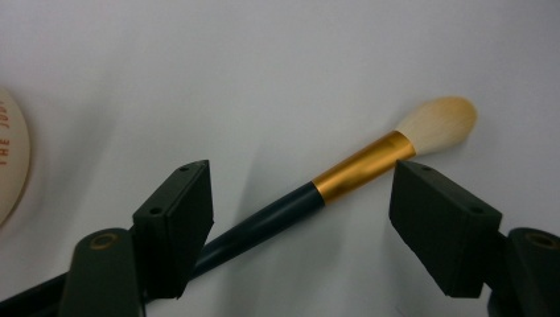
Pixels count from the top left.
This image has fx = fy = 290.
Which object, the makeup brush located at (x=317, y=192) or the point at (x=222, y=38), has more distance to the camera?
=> the point at (x=222, y=38)
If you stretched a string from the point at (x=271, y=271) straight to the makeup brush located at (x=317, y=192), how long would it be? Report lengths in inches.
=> around 1.6 inches
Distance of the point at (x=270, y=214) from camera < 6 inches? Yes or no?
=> yes
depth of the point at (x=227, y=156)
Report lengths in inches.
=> around 5.5 inches
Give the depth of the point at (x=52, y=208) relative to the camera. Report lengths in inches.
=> around 5.3 inches
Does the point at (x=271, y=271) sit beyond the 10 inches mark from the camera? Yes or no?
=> no
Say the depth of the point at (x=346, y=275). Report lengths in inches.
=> around 4.9 inches
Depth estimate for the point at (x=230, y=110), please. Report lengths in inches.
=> around 5.8 inches
